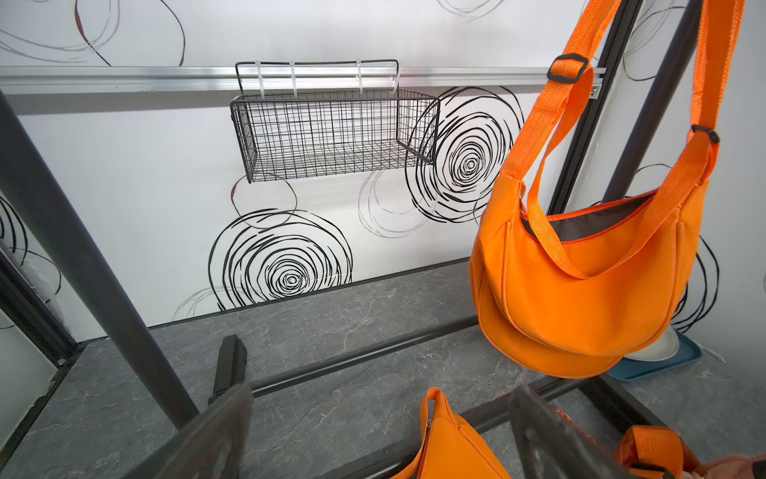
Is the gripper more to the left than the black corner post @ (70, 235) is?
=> No
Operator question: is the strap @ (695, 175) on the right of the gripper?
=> Yes
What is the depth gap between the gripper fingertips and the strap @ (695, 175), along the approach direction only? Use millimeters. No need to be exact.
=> 188
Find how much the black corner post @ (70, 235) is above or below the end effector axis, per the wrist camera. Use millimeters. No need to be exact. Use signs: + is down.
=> -14
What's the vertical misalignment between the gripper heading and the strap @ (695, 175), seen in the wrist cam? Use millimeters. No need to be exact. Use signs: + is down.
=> -28
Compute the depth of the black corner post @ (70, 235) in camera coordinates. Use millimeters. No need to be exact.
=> 174
